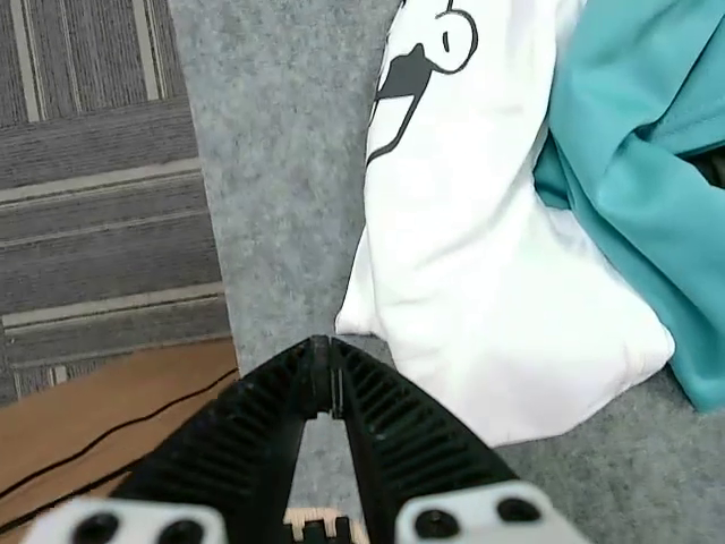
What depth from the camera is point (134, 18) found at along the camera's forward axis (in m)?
1.029

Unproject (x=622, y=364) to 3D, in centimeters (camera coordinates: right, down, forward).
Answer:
(11.4, 4.1, 21.5)

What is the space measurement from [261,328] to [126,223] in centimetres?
90.6

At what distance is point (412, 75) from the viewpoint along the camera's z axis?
225 millimetres

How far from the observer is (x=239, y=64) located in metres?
0.257

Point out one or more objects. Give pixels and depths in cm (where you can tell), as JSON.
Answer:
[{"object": "wooden board", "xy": [92, 419]}, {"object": "white shirt", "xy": [486, 285], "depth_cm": 22.4}, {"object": "teal shirt", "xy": [647, 147], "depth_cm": 21.2}]

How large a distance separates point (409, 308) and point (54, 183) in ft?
3.516

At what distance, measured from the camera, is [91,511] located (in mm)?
73

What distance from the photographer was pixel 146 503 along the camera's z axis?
77mm

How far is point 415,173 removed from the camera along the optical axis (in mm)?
222

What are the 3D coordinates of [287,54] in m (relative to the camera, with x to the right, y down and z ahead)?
(-0.030, -0.104, 0.254)

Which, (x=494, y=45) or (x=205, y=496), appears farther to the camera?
(x=494, y=45)

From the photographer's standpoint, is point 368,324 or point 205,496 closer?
point 205,496

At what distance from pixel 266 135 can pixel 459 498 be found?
0.707 ft

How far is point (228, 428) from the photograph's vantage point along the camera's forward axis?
0.316 ft

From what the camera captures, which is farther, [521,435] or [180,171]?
[180,171]

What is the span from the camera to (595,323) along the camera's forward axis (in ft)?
0.731
